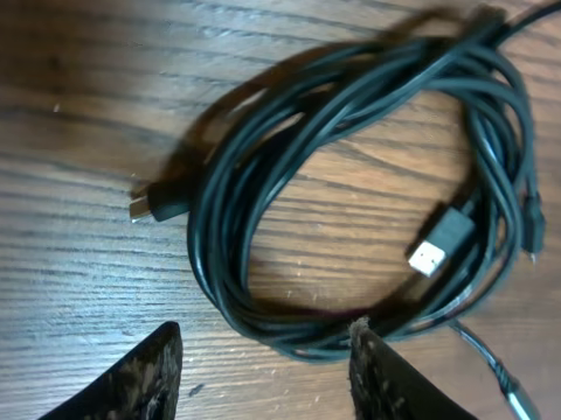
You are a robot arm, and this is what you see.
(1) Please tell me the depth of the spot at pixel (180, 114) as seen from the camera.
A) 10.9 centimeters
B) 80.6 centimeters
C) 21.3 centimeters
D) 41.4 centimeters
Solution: A
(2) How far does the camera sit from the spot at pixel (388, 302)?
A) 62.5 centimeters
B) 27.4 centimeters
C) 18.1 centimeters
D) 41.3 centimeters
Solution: C
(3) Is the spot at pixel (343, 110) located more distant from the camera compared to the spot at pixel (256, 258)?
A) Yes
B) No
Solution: B
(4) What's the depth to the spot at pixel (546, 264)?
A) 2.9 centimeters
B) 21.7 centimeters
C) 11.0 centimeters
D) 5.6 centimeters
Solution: B
